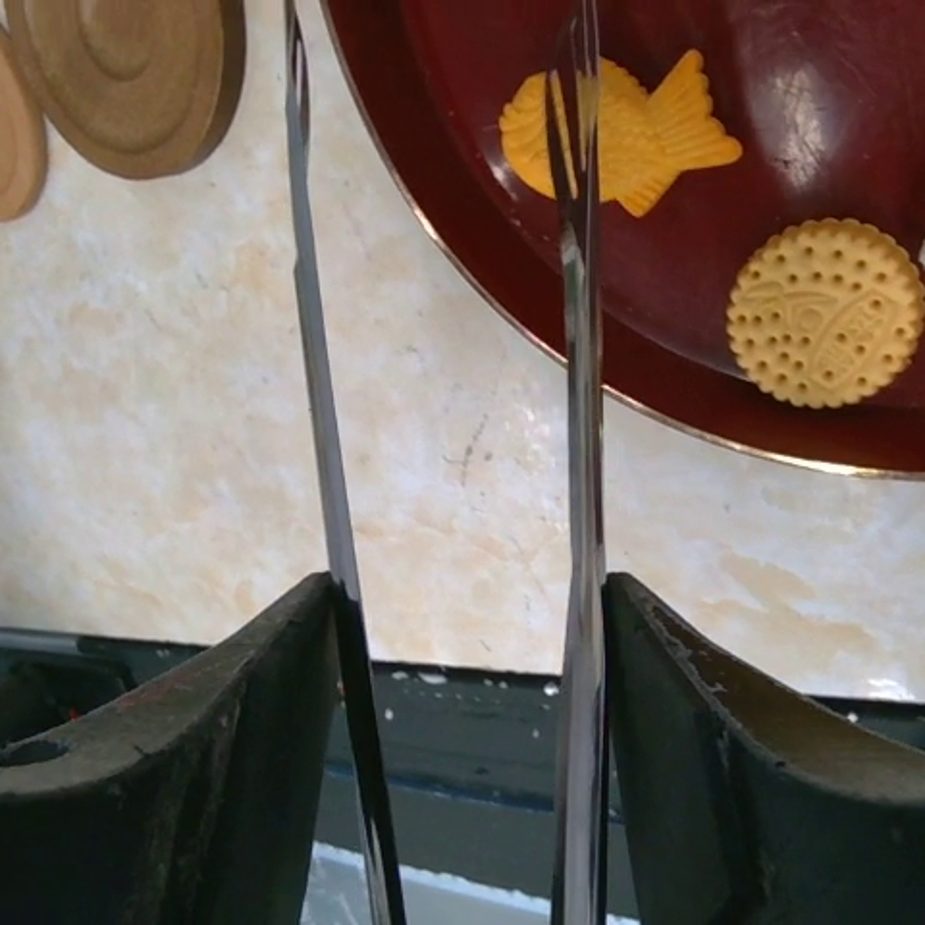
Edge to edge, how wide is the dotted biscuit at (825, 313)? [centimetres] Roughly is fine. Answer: 5 centimetres.
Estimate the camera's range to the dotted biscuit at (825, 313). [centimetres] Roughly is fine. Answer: 21 centimetres.
